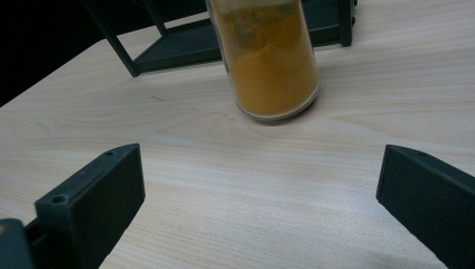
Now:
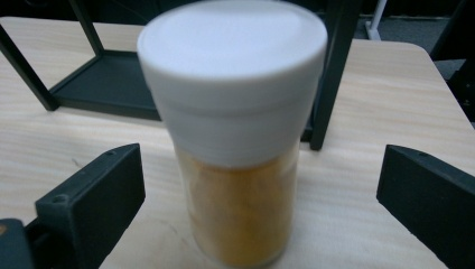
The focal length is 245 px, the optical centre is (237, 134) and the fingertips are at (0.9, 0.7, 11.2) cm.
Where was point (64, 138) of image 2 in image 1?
[145, 87]
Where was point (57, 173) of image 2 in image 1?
[143, 105]
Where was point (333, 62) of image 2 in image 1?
out of view
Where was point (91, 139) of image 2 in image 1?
[163, 83]
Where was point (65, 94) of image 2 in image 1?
[144, 60]
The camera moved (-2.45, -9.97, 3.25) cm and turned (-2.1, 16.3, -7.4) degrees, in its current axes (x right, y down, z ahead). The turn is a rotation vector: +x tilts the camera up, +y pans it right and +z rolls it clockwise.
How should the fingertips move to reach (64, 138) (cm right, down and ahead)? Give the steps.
Match in image 1: (145, 87)
Lens distortion: small
With the camera's turn undone = (145, 87) rotated by (2.1, -16.3, 7.4) degrees = (61, 50)
Disparity in y = 50 - 138 = -88 px
Pixels from centre = 50 - 134 = -84 px
Depth = (focal length · move down - pixels from centre · move ahead) / disparity = (245 · (-9.97) - (-84) · 3.25) / (-88) = (-2442.65 - (-273)) / (-88) = -2169.65 / (-88) = 24.7 cm
Right of the camera ≈ -17.7 cm
Down from the camera ≈ 0.4 cm
Offset = (right, down, depth) - fingertips = (-17.7, 0.4, 24.7) - (0.9, 0.7, 11.2) = (-18.6, -0.3, 13.5) cm
Would the fingertips close on that exact spot? no
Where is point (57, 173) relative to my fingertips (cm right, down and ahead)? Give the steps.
Match in image 1: (143, 105)
Lens distortion: small
With the camera's turn undone = (143, 105) rotated by (2.1, -16.3, 7.4) degrees = (56, 71)
Disparity in y = 71 - 173 = -102 px
Pixels from centre = 71 - 134 = -63 px
Depth = (focal length · move down - pixels from centre · move ahead) / disparity = (245 · (-9.97) - (-63) · 3.25) / (-102) = (-2442.65 - (-204.75)) / (-102) = -2237.9 / (-102) = 21.9 cm
Right of the camera = (x - centre x) · depth / focal length = (57 - 237) · 21.9 / 245 = -16.1 cm
Down from the camera = (y - centre y) · depth / focal length = (173 - 134) · 21.9 / 245 = 3.5 cm
Offset = (right, down, depth) - fingertips = (-16.1, 3.5, 21.9) - (0.9, 0.7, 11.2) = (-17.0, 2.8, 10.7) cm
Would the fingertips close on that exact spot? no
